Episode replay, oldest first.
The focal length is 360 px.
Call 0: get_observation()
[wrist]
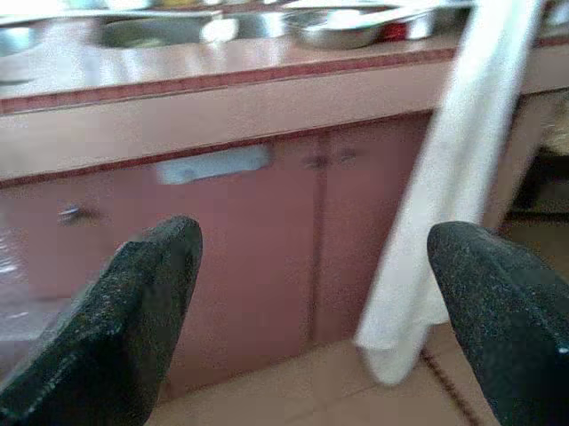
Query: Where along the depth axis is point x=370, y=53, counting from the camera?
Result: 42.5cm
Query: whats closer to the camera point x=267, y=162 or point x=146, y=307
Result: point x=146, y=307
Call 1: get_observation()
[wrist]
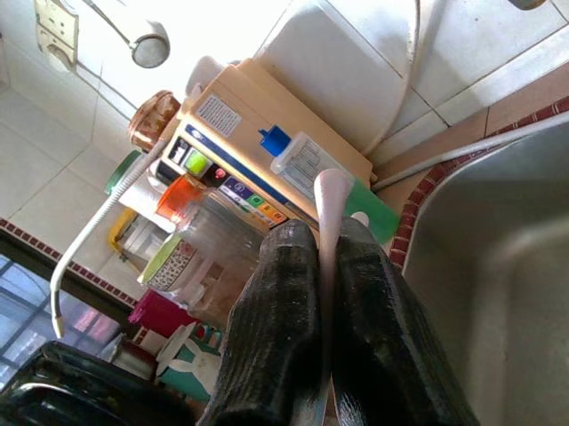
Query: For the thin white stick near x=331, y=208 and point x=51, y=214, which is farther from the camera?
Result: point x=51, y=214
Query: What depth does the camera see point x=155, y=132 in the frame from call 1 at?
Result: 56.2cm
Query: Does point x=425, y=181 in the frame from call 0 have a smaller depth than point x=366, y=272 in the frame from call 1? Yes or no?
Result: no
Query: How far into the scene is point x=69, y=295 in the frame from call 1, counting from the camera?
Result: 89.3cm
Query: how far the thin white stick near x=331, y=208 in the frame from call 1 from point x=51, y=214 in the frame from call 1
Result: 102.7cm
